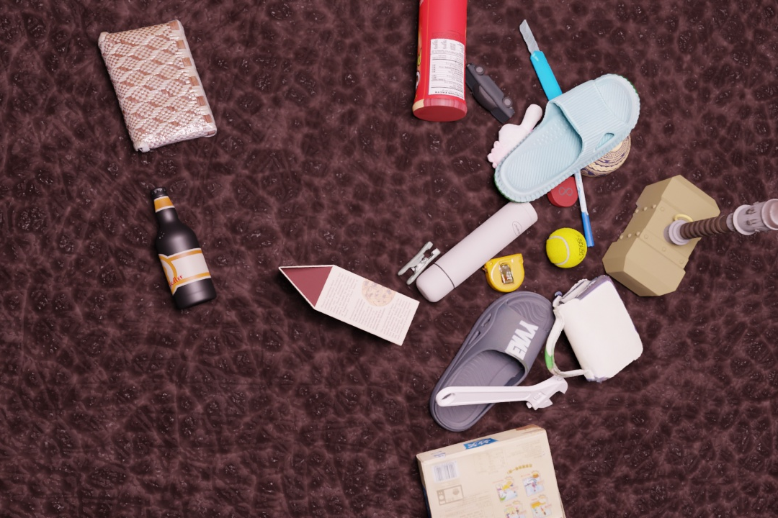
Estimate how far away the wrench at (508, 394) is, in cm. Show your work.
Opposite edges: (436, 403), (566, 389)
Physical span parallel to the image plane: about 19.8 cm
Apparent span = sqrt((566 - 436)^2 + (403 - 389)^2) = 131 px
Focal length: about 660 px
Depth = focal length * physical span / apparent span = 660 * 19.8 / 131 = 99.8 cm
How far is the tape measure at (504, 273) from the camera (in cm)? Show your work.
Opposite edges: (485, 273), (524, 273)
Physical span parallel to the image plane: about 6.5 cm
Apparent span = 524 - 485 = 39 px
Depth = focal length * physical span / apparent span = 660 * 6.5 / 39 = 110.0 cm
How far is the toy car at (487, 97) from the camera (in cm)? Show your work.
Opposite edges: (466, 67), (511, 117)
Physical span parallel to the image plane: about 11.2 cm
Apparent span = sqrt((511 - 466)^2 + (117 - 67)^2) = 67 px
Depth = focal length * physical span / apparent span = 660 * 11.2 / 67 = 110.3 cm
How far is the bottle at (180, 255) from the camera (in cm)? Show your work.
Opposite edges: (156, 187), (197, 304)
Physical span parallel to the image plane: about 18.4 cm
Apparent span = sqrt((197 - 156)^2 + (304 - 187)^2) = 124 px
Depth = focal length * physical span / apparent span = 660 * 18.4 / 124 = 97.9 cm
